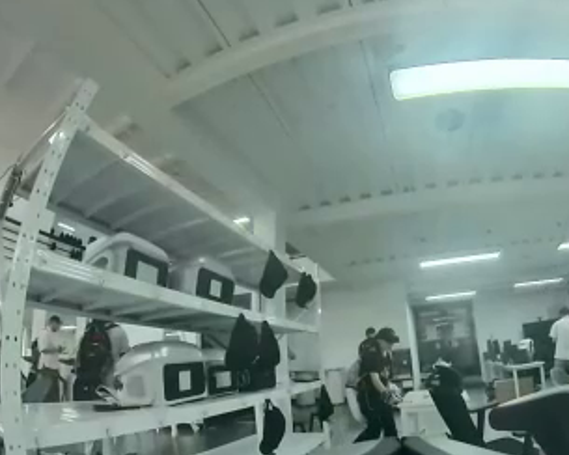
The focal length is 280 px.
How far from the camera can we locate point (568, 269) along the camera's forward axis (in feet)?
12.10

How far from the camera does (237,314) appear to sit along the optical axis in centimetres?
139.6

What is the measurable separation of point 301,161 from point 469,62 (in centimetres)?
174.2

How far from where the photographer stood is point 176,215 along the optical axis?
4.743 feet

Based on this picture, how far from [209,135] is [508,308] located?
5.62 m

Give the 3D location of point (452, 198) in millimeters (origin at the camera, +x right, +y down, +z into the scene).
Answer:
(1876, -424, 2910)

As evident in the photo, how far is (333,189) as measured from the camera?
3235mm

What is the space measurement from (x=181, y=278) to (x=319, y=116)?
5.310ft

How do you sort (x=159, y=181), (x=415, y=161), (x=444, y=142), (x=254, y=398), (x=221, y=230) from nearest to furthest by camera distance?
1. (x=159, y=181)
2. (x=254, y=398)
3. (x=221, y=230)
4. (x=444, y=142)
5. (x=415, y=161)

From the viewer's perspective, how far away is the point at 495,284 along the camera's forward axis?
425.4 centimetres

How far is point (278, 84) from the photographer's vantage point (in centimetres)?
203.9

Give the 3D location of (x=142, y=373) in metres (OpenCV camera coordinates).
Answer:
(-0.591, 0.524, 1.035)

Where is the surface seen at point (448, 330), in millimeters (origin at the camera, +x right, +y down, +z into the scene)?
(3026, 1894, 4407)

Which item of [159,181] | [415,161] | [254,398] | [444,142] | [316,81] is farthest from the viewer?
[415,161]

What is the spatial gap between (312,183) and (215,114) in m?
1.26

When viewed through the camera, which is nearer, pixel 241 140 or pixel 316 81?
pixel 316 81

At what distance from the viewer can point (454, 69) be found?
4.420 feet

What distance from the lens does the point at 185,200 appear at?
1305 mm

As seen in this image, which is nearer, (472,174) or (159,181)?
(159,181)

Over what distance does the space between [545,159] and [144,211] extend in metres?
3.49

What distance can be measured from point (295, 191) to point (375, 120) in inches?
50.63

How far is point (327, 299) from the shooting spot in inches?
220.41
